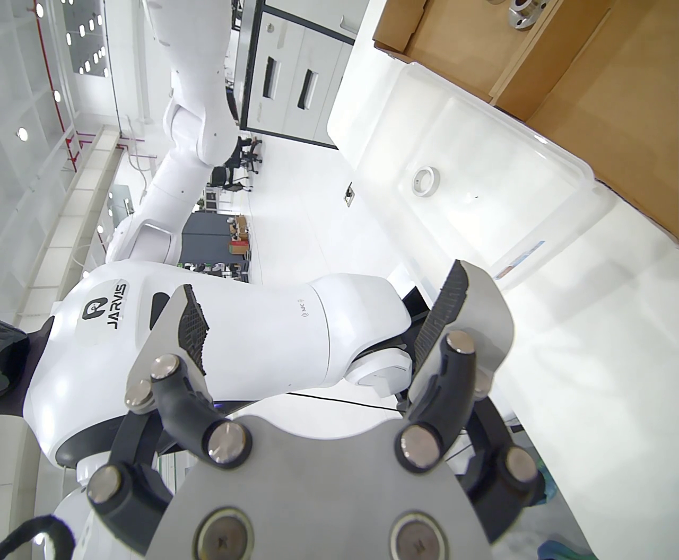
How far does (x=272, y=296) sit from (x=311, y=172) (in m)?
2.334

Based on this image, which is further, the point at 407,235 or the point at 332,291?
the point at 332,291

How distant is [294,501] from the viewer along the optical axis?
4.7cm

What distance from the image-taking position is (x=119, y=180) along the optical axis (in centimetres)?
493.8

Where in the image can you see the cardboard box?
(609,78)

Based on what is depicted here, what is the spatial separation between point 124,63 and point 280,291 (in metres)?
6.040

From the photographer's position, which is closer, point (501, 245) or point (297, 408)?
point (501, 245)

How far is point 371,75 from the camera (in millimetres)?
567

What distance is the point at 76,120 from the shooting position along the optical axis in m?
4.590

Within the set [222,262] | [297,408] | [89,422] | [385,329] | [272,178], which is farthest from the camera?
[222,262]

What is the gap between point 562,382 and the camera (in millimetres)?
263

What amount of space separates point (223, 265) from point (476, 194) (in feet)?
14.327

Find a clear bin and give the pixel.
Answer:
(477,222)

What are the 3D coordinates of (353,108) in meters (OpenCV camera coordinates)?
(0.072, -0.427, 0.652)

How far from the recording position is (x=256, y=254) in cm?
428.2

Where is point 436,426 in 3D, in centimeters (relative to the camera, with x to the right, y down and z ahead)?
(2.8, 3.9, 6.1)

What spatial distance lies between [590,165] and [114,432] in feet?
2.006

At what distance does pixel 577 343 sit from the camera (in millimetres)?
250

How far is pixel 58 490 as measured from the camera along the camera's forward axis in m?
3.005

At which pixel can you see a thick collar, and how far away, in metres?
[425, 180], 0.429 metres
